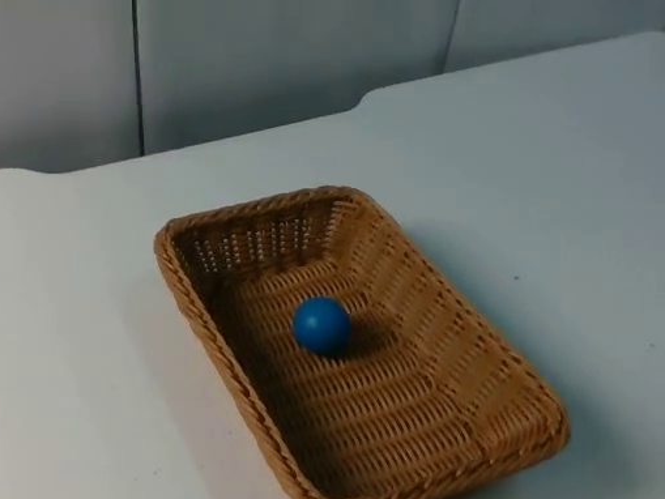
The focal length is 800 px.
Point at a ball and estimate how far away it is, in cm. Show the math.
Position in the image: (320, 319)
Endpoints: (293, 326), (350, 326)
Apparent size = 350 - 293 = 57 px
Physical size ≈ 4.3 cm
Distance from the camera = focal length * physical size / apparent size = 800 * 4.3 / 57 = 60.4 cm
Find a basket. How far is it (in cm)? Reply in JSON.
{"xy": [431, 410], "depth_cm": 57.9}
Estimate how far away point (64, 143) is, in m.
0.836
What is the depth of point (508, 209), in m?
0.783
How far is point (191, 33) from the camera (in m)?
0.811
